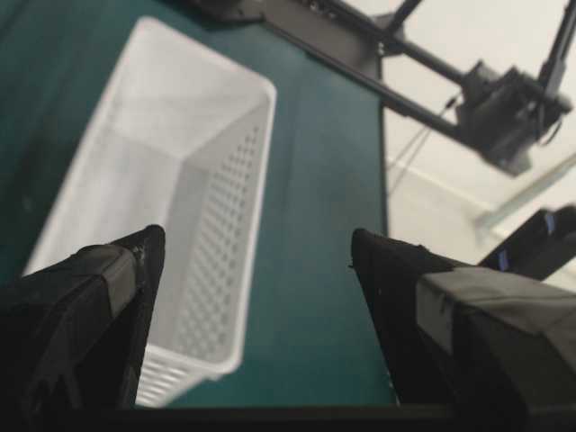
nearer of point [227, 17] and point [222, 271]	point [222, 271]
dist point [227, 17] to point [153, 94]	9.9 inches
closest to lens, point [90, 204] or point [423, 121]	point [90, 204]
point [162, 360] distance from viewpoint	14.9 inches
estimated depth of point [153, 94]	22.1 inches
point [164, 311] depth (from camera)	19.5 inches
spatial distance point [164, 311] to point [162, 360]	4.7 inches
